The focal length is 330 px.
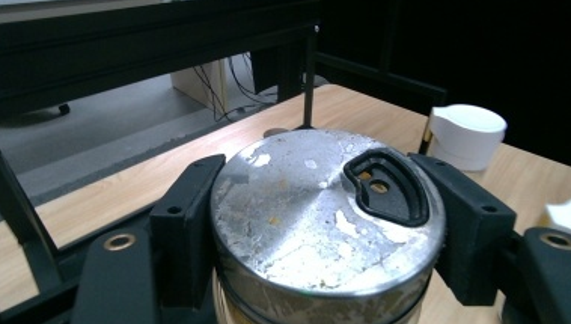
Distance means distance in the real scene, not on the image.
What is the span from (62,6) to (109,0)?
0.182 meters

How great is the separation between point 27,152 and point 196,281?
199.5 cm

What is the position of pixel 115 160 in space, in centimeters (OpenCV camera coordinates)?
(-83.3, -0.8, 157.8)

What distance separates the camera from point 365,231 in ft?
0.228

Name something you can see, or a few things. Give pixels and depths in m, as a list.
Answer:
- lidded jar [324, 219]: 0.072 m

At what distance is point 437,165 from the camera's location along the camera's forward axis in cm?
9.4

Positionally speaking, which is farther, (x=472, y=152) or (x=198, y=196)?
(x=472, y=152)

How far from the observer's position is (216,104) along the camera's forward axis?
1.988m

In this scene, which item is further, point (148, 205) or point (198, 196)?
point (148, 205)

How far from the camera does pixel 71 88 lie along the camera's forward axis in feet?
0.875

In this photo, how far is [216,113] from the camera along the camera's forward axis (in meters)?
2.013

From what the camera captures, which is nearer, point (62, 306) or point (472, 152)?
point (62, 306)

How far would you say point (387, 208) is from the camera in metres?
0.075

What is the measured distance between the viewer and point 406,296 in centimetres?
6.4

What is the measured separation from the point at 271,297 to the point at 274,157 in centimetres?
3.8

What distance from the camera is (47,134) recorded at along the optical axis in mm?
1757

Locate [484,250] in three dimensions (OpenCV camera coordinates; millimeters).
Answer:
(43, 19, 72)

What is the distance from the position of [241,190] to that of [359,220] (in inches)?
1.12
